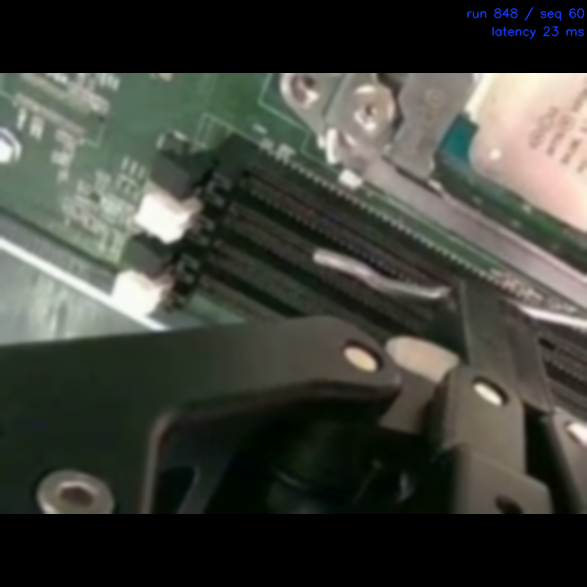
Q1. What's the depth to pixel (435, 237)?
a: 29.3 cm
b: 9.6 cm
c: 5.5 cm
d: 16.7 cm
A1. d

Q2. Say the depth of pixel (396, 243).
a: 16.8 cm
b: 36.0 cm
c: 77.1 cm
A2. a

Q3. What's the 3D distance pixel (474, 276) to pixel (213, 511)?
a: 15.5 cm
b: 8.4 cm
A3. b

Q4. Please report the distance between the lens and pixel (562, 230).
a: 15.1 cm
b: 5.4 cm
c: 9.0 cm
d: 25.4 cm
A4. a

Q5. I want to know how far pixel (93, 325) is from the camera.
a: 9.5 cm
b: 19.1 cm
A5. b

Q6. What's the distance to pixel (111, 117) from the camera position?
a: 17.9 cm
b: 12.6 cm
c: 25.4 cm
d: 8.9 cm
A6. a

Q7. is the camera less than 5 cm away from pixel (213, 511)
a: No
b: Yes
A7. a

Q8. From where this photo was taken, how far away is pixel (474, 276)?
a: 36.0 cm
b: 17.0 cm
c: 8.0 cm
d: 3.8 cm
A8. b

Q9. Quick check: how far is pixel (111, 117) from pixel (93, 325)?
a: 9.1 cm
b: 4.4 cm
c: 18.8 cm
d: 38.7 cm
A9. b

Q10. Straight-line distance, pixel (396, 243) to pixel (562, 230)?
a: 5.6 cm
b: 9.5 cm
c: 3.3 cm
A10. c

